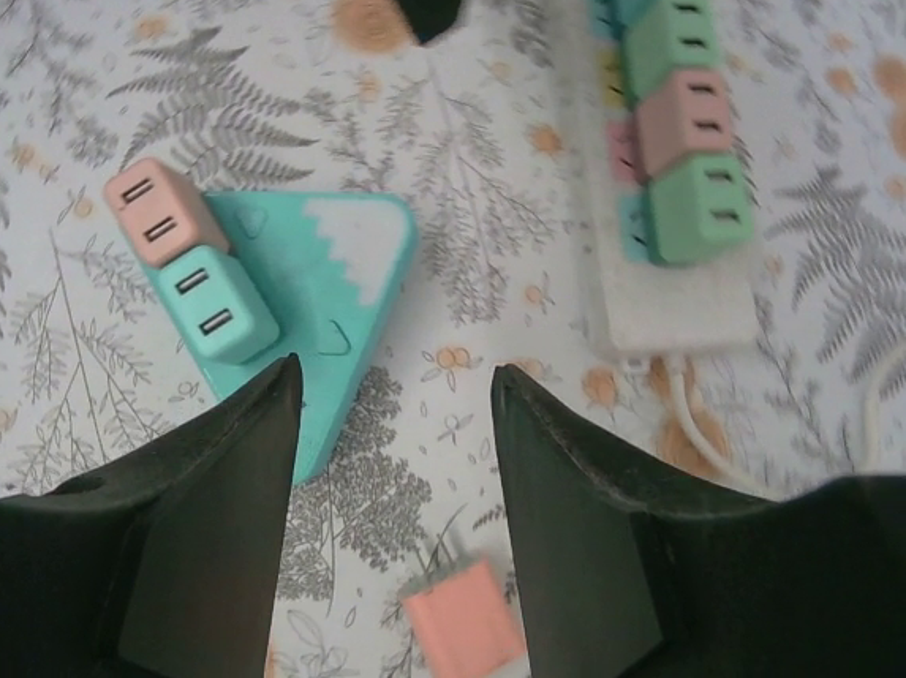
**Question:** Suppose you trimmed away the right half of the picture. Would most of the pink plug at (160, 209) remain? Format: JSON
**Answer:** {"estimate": "yes"}

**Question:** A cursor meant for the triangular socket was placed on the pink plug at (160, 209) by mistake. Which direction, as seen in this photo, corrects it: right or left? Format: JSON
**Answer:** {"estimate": "right"}

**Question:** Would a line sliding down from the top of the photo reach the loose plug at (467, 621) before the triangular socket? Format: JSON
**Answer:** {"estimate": "no"}

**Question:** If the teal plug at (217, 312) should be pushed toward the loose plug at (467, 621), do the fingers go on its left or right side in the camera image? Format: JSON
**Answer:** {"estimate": "left"}

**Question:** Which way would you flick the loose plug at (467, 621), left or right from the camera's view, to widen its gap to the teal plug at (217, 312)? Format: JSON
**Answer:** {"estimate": "right"}

